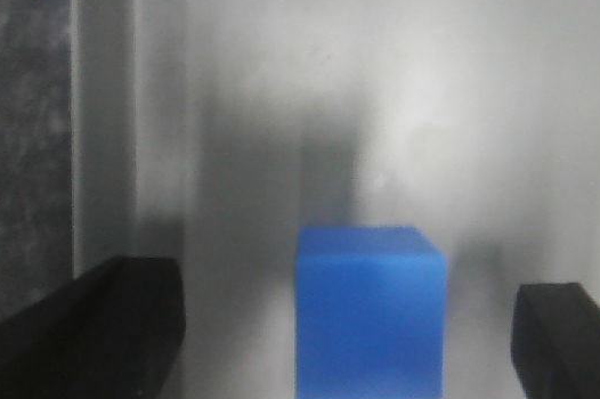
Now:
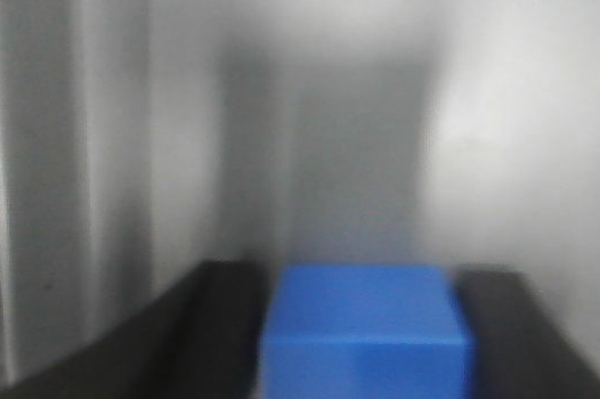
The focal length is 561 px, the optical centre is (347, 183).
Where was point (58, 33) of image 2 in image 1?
[123, 50]
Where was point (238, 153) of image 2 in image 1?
[256, 139]
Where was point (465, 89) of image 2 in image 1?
[424, 89]
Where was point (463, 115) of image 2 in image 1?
[423, 109]
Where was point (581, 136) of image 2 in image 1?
[509, 123]
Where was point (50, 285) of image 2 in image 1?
[110, 244]
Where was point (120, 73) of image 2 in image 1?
[168, 80]
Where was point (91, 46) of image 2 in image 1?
[147, 60]
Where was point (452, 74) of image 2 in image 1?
[414, 79]
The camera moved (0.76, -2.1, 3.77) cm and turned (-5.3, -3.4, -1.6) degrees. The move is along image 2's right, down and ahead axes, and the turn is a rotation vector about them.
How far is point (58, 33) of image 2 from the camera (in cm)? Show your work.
In image 1: (123, 50)
Lens distortion: small
Without the rotation = (123, 50) rotated by (5.3, 3.4, 1.6) degrees = (160, -9)
Disparity in x = 160 − 58 = 102 px
Pixels from centre = 160 − 347 = -187 px
Depth = (focal length × move right − pixels from centre × move ahead) / disparity = (561 × 0.76 − (-187) × 3.77) / 102 = (426.36 − (-704.99)) / 102 = 1131.35 / 102 = 11.1 cm
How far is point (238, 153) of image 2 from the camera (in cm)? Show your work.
In image 1: (256, 139)
Lens distortion: small
Without the rotation = (256, 139) rotated by (5.3, 3.4, 1.6) degrees = (291, 85)
Disparity in y = 85 − 153 = -68 px
Pixels from centre = 85 − 183 = -98 px
Depth = (focal length × move down − pixels from centre × move ahead) / disparity = (561 × (-2.1) − (-98) × 3.77) / (-68) = (-1178.1 − (-369.46)) / (-68) = -808.64 / (-68) = 11.9 cm
